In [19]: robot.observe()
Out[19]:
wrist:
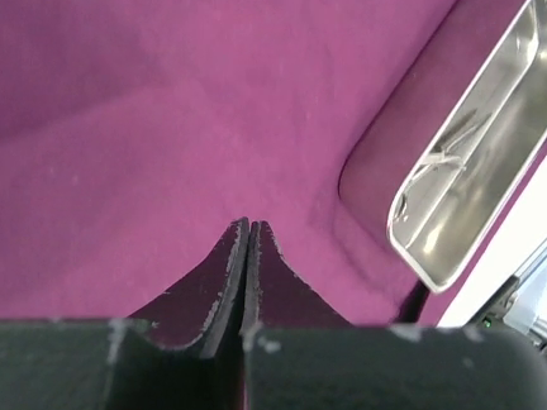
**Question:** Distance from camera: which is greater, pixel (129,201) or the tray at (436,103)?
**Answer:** tray at (436,103)

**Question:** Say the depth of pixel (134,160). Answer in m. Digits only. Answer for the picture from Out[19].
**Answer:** 0.196

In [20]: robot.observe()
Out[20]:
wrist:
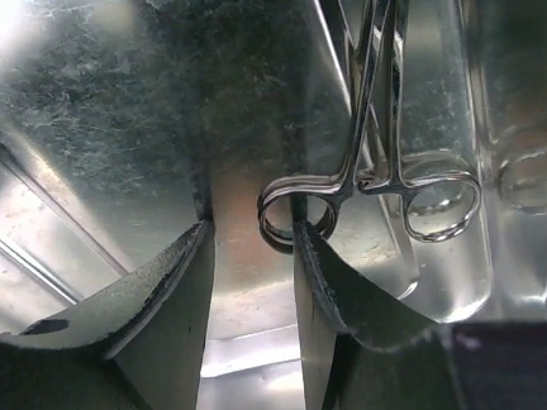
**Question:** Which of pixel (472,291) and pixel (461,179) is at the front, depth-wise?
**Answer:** pixel (461,179)

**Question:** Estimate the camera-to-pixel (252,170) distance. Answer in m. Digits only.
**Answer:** 0.133

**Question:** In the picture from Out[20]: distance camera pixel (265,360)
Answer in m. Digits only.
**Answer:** 0.218

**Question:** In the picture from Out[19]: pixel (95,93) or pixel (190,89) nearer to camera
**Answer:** pixel (95,93)

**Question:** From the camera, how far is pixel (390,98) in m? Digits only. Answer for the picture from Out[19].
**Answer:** 0.300

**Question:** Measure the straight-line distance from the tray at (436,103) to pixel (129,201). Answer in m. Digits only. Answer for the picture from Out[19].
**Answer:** 0.180

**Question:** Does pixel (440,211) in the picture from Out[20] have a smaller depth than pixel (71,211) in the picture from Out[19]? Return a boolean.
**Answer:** True

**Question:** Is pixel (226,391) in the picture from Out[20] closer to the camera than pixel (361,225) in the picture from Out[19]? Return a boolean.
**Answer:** True

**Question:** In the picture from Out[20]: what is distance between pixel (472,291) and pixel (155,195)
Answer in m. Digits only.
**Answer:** 0.120

